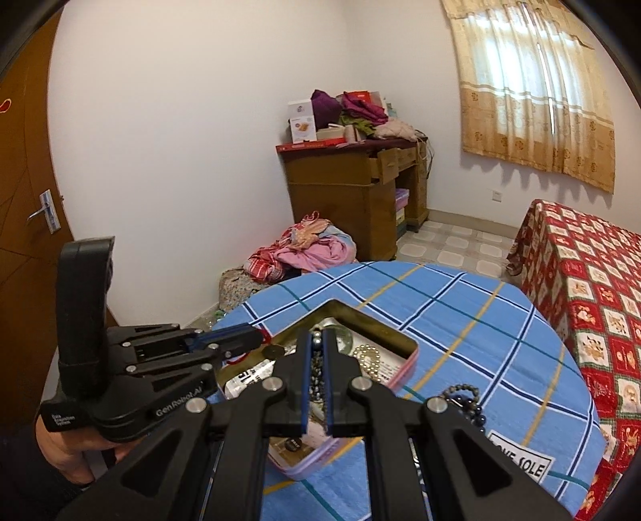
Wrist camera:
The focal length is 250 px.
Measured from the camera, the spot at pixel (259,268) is 125.0 centimetres away.
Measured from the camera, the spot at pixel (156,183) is 87.6 centimetres away.
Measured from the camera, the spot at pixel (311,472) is 17.7 centimetres away.
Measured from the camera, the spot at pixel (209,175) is 106.7 centimetres away.
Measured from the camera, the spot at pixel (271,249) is 137.6 centimetres away.
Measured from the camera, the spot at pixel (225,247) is 125.7 centimetres away.
